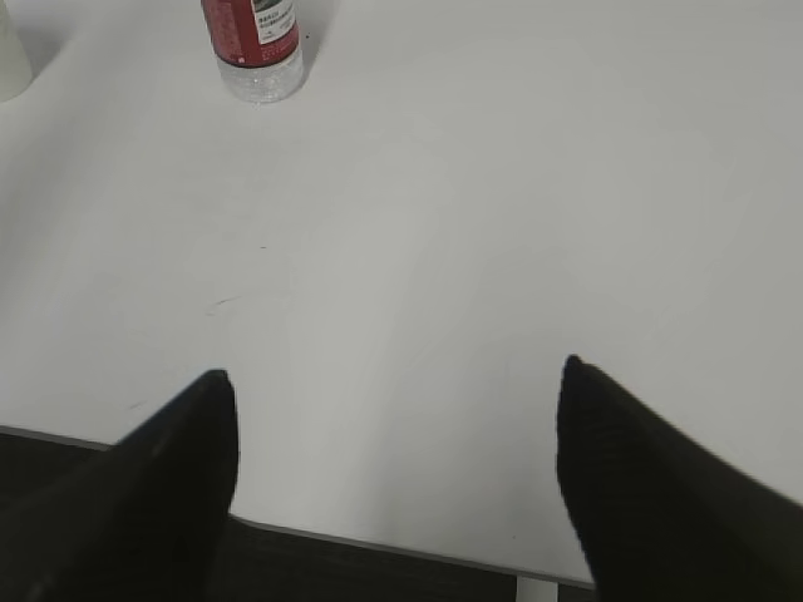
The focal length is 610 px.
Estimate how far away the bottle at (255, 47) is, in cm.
43.8
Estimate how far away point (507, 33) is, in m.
0.539
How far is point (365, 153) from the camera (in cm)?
45.4
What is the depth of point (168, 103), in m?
0.478
